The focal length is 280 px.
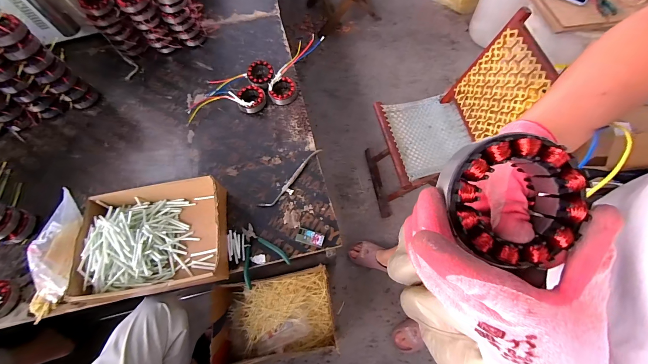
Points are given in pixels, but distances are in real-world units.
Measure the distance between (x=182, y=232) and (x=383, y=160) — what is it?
0.930 m

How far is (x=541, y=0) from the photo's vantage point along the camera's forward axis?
108.8 centimetres

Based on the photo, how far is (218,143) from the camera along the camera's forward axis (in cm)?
81.7

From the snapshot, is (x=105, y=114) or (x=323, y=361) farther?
(x=323, y=361)

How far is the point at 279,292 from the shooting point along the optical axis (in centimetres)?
97.3

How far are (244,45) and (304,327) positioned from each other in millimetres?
999

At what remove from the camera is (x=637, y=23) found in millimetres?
256

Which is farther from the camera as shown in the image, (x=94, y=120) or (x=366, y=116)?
(x=366, y=116)

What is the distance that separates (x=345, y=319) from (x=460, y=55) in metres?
1.545

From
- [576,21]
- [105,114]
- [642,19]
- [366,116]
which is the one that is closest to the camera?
[642,19]

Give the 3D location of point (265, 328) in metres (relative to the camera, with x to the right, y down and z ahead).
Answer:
(-0.198, 0.495, 0.934)

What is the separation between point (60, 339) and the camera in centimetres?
91.9

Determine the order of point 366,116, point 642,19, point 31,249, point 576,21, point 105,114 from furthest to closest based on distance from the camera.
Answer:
point 366,116 → point 576,21 → point 105,114 → point 31,249 → point 642,19

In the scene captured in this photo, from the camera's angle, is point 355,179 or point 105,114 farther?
point 355,179

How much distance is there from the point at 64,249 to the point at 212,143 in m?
0.426

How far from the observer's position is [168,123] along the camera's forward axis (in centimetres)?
86.4

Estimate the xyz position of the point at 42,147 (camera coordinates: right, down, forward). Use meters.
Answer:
(-0.870, -0.107, 0.856)

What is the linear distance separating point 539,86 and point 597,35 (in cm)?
66.7

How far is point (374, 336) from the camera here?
1123 millimetres

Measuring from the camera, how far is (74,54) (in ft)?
3.309

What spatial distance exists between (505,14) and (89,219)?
1.908m

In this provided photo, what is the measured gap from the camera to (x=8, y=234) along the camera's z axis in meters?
0.681

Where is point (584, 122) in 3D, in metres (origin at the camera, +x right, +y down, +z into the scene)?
(0.244, -0.056, 0.259)
